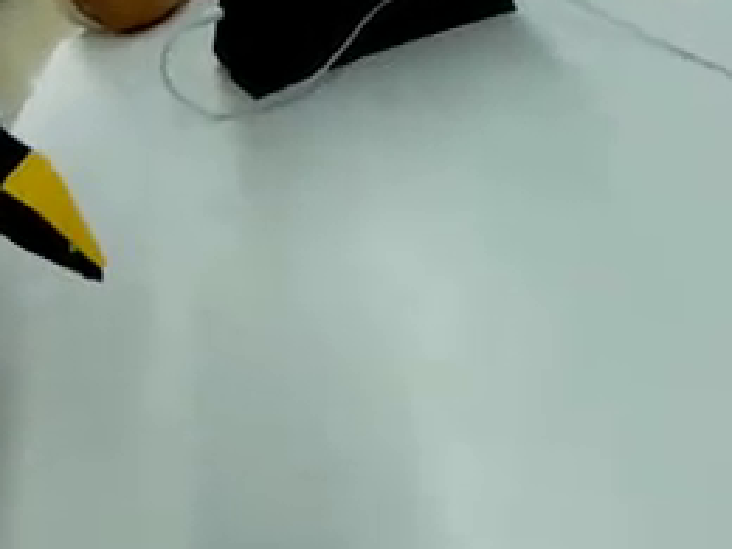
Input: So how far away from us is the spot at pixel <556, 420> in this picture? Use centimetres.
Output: About 21 cm
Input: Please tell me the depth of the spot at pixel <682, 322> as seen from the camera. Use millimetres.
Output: About 236 mm
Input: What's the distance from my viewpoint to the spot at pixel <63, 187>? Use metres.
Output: About 0.18 m
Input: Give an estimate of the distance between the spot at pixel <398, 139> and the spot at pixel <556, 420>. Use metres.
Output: About 0.18 m
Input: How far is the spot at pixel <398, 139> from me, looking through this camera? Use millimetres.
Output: About 326 mm
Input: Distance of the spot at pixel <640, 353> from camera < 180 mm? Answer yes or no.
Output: No
